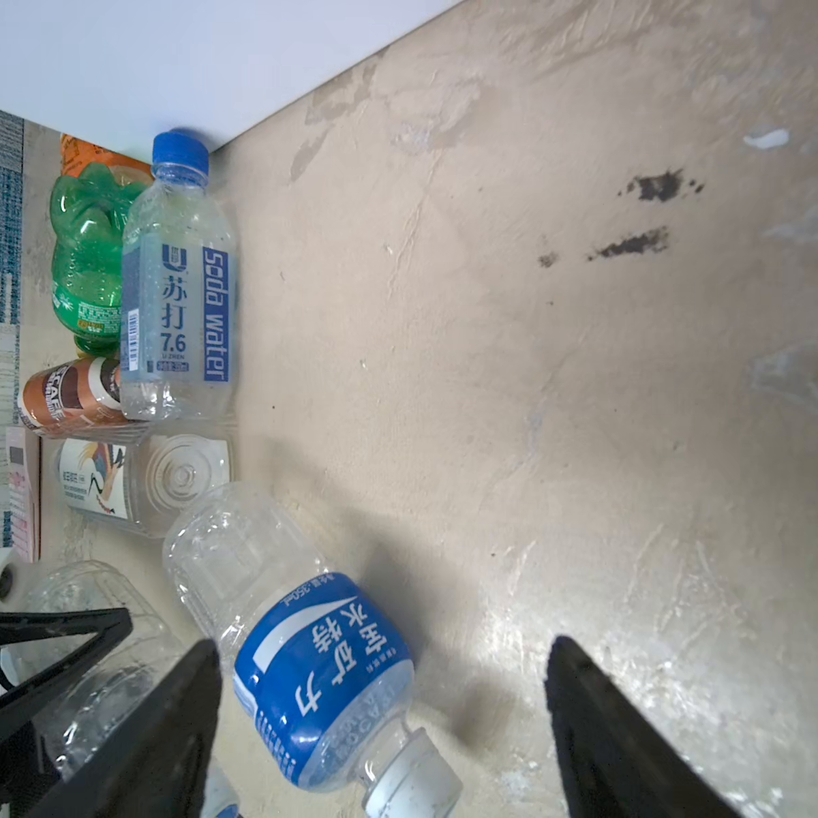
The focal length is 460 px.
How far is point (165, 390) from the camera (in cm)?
25.8
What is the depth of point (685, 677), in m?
0.144
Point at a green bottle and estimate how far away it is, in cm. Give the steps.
Position in the image: (92, 200)
Edge pixels: (72, 331), (105, 165)
Size in the image = sqrt((105 - 72)**2 + (331 - 165)**2) = 169 px
Physical size ~ 11.3 cm
Distance = focal length * physical size / size in the image = 460 * 11.3 / 169 = 30.8 cm
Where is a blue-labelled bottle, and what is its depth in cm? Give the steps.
Position in the image: (310, 645)
Edge pixels: (242, 705), (387, 618)
Size in the image = sqrt((387 - 242)**2 + (705 - 618)**2) = 169 px
Physical size ~ 6.3 cm
Distance = focal length * physical size / size in the image = 460 * 6.3 / 169 = 17.1 cm
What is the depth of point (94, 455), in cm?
27.9
